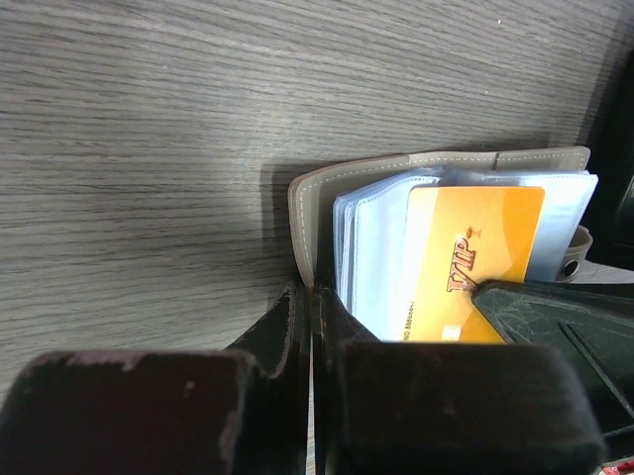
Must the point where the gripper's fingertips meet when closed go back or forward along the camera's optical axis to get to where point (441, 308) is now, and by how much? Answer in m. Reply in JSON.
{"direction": "forward", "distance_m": 0.024}

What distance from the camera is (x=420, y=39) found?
134 millimetres

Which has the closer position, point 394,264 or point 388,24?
point 388,24

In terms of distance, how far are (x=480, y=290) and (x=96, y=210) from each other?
0.492 ft

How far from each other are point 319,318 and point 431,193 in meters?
0.07

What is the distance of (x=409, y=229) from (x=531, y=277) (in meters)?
0.08

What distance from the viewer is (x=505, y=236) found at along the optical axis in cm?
15.9

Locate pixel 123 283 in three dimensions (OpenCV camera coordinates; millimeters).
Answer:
(-59, 13, 117)

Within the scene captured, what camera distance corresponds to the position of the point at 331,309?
0.355 feet

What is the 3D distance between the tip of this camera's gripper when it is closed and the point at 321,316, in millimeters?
47

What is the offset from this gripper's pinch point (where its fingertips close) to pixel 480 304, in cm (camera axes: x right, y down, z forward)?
(7.5, 1.0, 2.1)

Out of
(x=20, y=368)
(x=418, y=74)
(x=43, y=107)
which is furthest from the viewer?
(x=418, y=74)

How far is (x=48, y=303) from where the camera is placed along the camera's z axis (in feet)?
0.36

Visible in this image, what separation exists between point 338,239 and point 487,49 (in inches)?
3.89

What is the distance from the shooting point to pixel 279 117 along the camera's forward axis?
0.396 ft

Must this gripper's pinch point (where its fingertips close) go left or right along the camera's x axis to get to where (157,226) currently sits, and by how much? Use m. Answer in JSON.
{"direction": "left", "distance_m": 0.045}

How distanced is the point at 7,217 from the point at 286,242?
81 millimetres

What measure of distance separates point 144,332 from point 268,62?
9.4 centimetres

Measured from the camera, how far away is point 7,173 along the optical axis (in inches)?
3.62

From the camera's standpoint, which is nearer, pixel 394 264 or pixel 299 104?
pixel 299 104

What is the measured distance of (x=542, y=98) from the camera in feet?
0.59

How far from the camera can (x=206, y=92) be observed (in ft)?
0.35

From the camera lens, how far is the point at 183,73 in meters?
0.10

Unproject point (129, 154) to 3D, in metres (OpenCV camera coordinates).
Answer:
(-0.051, -0.023, 0.104)

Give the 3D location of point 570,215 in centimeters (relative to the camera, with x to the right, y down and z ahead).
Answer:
(11.1, -1.1, 17.0)

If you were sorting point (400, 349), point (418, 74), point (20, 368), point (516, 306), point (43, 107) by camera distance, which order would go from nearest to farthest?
point (400, 349) < point (43, 107) < point (20, 368) < point (418, 74) < point (516, 306)

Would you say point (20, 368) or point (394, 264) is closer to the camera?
point (20, 368)
